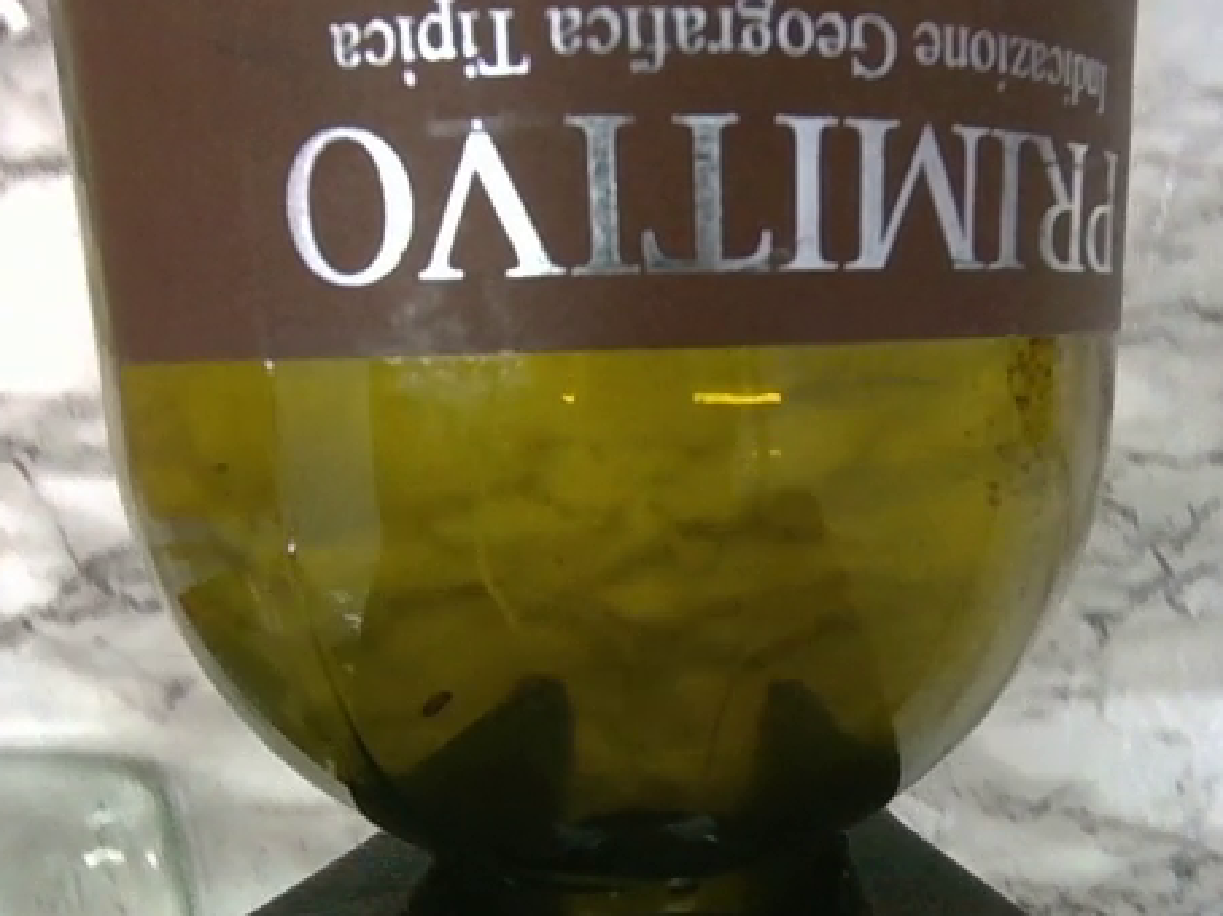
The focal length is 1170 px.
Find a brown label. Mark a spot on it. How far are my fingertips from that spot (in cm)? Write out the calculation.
Where the fingertips would meet: pixel (668, 749), depth ≈ 14.9 cm
Brown label: pixel (445, 149), depth ≈ 7.0 cm
Ahead = object depth - fingertip depth = 7.0 - 14.9 = -7.9 cm
Right of the fingertips ≈ -1.1 cm
Down from the fingertips ≈ -4.6 cm
Straight-line distance = sqrt(ahead^2 + right^2 + down^2) = sqrt((-7.9)^2 + (-1.1)^2 + (-4.6)^2) = 9.2 cm
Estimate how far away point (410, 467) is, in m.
0.075
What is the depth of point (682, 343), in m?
0.074
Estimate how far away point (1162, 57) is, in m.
0.157
